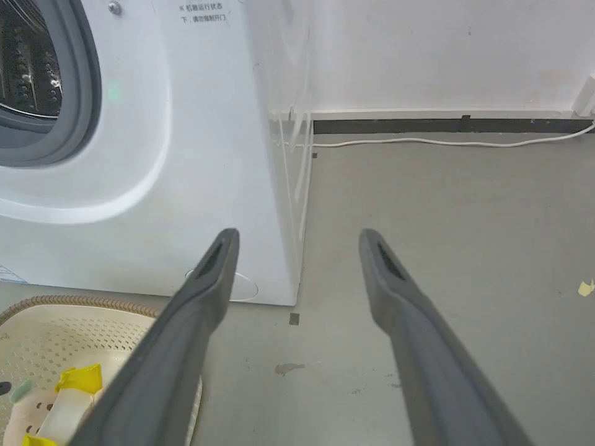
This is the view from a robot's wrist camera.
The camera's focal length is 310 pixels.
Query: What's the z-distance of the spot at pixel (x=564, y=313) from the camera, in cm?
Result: About 49.7 cm from the camera.
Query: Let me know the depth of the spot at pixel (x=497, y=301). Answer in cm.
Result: The depth is 52.2 cm.
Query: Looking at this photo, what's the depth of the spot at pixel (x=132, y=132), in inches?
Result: The camera is 11.3 in from the spot at pixel (x=132, y=132).
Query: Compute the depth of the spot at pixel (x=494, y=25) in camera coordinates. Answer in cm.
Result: The spot at pixel (x=494, y=25) sits about 61.3 cm away.
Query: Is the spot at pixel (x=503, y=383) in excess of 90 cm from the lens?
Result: nope
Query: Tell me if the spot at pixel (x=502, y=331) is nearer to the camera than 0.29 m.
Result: nope
